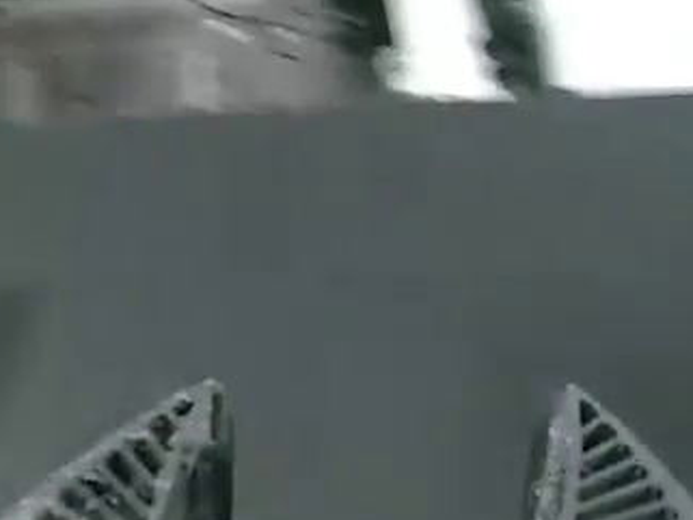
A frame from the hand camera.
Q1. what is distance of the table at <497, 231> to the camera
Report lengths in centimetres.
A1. 31.6

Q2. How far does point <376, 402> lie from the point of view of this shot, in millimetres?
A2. 287

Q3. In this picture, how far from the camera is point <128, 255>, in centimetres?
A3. 30.9

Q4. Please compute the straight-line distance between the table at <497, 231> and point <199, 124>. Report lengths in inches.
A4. 4.2

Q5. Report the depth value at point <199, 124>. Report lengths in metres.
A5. 0.333

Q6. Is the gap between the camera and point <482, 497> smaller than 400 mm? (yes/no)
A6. Yes

